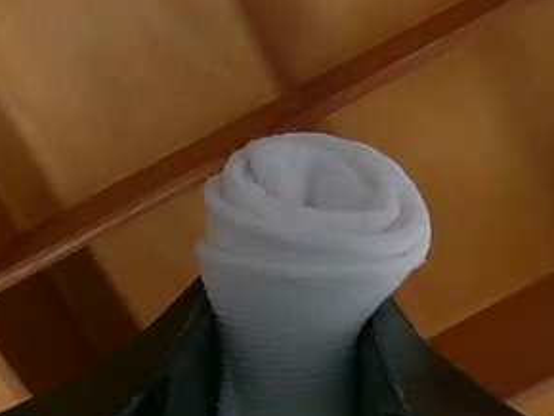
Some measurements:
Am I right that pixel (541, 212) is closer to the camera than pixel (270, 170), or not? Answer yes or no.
No
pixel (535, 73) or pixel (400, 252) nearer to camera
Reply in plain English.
pixel (400, 252)
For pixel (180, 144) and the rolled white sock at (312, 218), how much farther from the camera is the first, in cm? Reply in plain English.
Estimated 8.5 cm.
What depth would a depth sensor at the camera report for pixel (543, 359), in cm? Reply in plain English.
Roughly 18.5 cm from the viewpoint.
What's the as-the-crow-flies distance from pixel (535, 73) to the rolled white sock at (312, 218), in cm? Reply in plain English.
They're about 11.1 cm apart.
